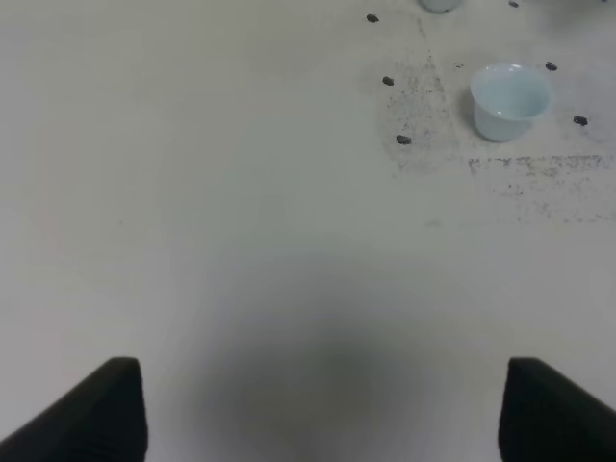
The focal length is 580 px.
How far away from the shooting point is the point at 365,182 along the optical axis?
16.41 inches

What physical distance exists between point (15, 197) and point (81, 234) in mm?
56

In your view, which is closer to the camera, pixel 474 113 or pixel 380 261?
pixel 380 261

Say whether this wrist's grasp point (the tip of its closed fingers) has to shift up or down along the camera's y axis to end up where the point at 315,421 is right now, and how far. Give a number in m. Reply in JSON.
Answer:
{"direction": "down", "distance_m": 0.073}

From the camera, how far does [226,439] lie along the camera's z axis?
1.042 feet

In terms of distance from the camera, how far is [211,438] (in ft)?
1.041

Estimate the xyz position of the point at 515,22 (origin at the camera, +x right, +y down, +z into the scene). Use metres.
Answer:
(0.179, -0.187, 0.521)

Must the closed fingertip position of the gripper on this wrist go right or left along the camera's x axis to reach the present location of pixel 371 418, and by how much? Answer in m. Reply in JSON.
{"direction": "right", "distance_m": 0.029}

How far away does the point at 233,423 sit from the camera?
32.2 cm

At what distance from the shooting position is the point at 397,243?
39.0cm

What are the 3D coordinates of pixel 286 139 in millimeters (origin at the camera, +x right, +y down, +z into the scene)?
(-20, -71, 436)

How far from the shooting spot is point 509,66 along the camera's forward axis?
1.406 ft

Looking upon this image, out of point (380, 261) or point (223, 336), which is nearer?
point (223, 336)

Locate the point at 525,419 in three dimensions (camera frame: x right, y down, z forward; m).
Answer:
(0.041, 0.035, 0.113)

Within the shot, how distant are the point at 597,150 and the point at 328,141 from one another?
0.202 metres

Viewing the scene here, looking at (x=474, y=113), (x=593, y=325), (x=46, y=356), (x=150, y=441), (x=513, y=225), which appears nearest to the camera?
(x=150, y=441)

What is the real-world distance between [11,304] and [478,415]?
0.282 m

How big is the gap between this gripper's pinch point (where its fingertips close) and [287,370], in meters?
0.222

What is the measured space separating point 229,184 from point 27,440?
33.2cm

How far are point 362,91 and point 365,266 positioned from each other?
16.0 cm

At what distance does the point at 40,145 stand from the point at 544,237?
0.358 meters

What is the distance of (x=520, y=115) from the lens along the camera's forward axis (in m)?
0.436

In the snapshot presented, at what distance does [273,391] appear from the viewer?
0.333 m

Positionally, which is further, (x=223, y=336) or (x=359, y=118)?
(x=359, y=118)

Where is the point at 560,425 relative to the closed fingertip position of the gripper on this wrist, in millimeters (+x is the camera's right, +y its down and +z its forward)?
(39, 2, -24)

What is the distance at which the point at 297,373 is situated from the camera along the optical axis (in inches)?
13.33

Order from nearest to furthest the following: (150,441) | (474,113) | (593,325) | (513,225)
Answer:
(150,441)
(593,325)
(513,225)
(474,113)
